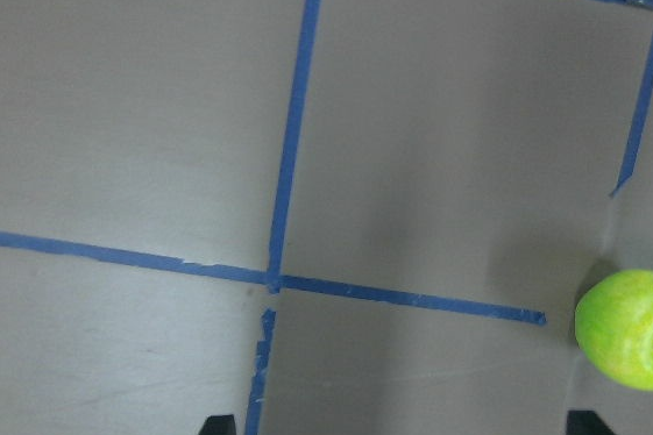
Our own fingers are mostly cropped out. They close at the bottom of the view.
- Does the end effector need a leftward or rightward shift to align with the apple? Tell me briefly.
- Going by the photo, right.
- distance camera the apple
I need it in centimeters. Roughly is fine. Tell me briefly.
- Estimated at 35 centimetres.
